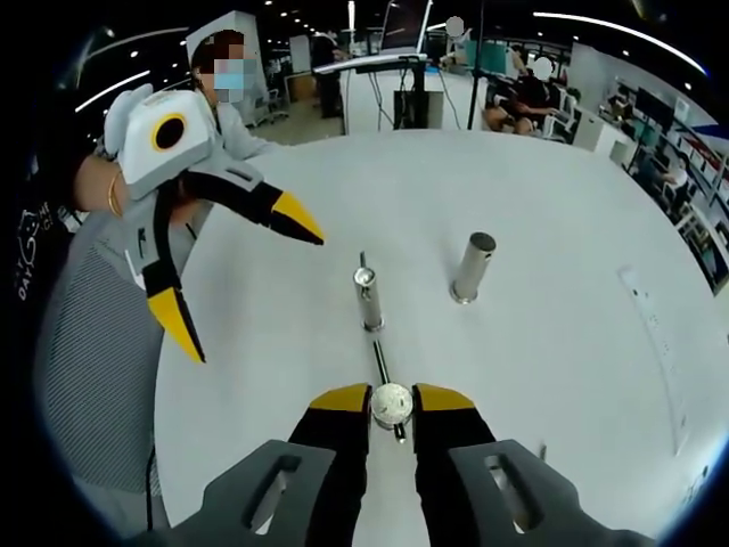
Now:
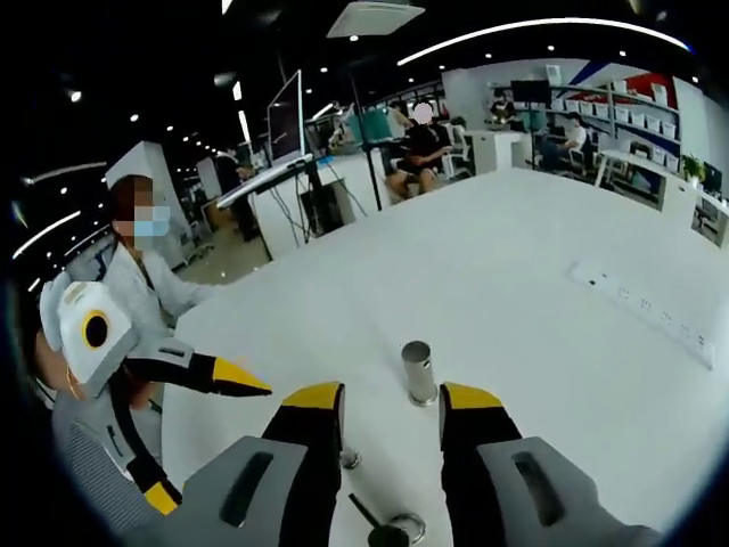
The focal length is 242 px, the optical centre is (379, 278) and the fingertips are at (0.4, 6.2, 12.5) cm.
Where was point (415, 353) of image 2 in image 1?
[482, 241]
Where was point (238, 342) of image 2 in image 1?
[305, 191]
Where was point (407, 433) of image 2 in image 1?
[435, 320]
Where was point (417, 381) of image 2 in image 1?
[467, 272]
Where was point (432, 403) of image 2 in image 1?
[467, 304]
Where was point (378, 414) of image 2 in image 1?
[416, 292]
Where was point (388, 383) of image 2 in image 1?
[434, 269]
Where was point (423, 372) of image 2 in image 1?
[479, 264]
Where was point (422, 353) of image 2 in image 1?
[488, 244]
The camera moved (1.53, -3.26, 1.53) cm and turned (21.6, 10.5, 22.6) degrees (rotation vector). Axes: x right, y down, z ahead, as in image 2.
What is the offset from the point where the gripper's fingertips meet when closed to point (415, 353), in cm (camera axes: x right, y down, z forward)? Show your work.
In image 1: (482, 241)
Lens distortion: too large to triangulate
Depth: about 15.1 cm
Right of the camera: about 2.3 cm
Down from the camera: about 4.9 cm
Offset = (right, down, depth) - fingertips = (2.3, 4.9, 15.1) - (0.4, 6.2, 12.5) = (1.9, -1.3, 2.6) cm
Between the fingers? no
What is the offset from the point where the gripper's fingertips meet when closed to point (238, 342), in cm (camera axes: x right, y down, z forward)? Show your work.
In image 1: (305, 191)
Lens distortion: too large to triangulate
Depth: about 28.9 cm
Right of the camera: about -19.8 cm
Down from the camera: about 9.0 cm
Offset = (right, down, depth) - fingertips = (-19.8, 9.0, 28.9) - (0.4, 6.2, 12.5) = (-20.2, 2.8, 16.4) cm
Between the fingers? no
